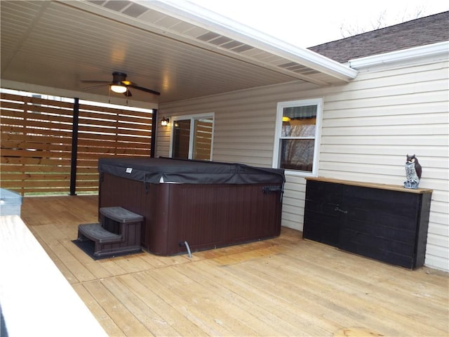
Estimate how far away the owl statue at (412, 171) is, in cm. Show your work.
Endpoints: (414, 154), (412, 188)
Actual size ~ 38.6 cm
Size in pixels = sqrt((414 - 412)**2 + (188 - 154)**2) = 34 px
Focal length ~ 310 px
Distance from the camera = focal length * actual size / size in pixels = 310 * 38.6 / 34 = 351.9 cm
